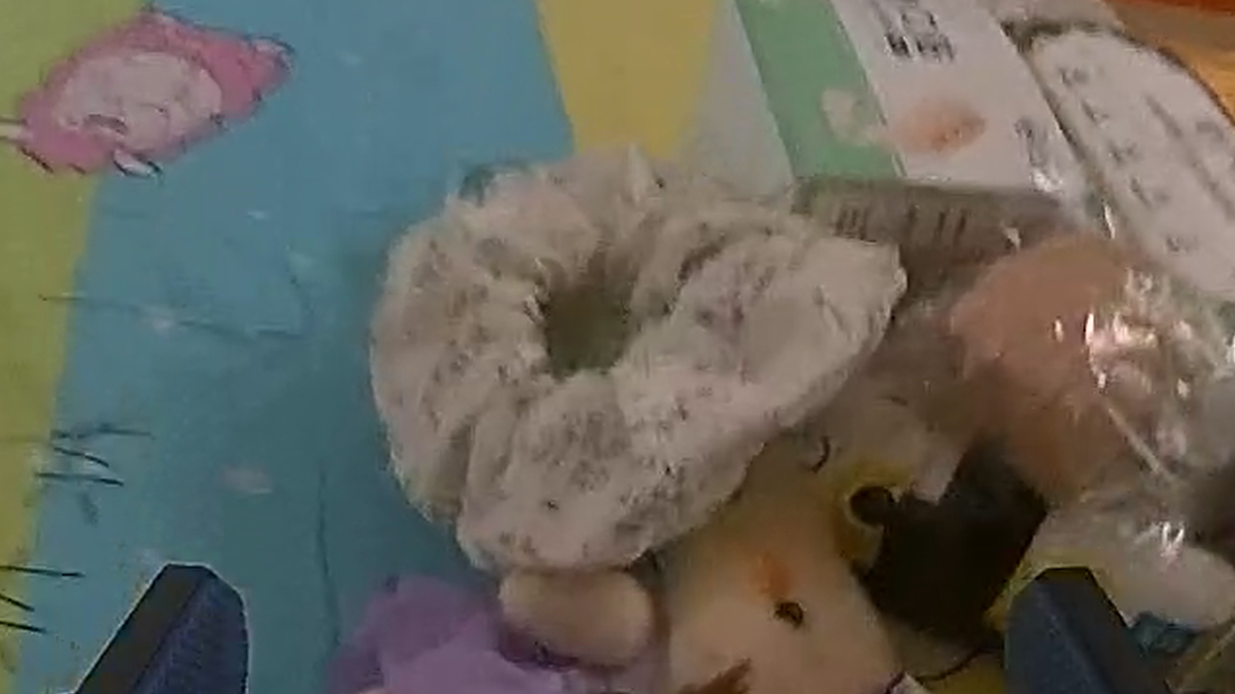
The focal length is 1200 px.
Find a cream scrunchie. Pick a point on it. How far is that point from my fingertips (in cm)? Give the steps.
Where the fingertips would meet: at (636, 576), depth ≈ 13.1 cm
Cream scrunchie: at (642, 384), depth ≈ 19.4 cm
Ahead = object depth - fingertip depth = 19.4 - 13.1 = 6.3 cm
Right of the fingertips ≈ 0.1 cm
Down from the fingertips ≈ -1.5 cm
Total distance = √(ahead² + right² + down²) = √(6.3² + 0.1² + (-1.5)²) = 6.5 cm
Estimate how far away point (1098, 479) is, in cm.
19.3
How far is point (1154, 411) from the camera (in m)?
0.195
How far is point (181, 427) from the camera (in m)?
0.242
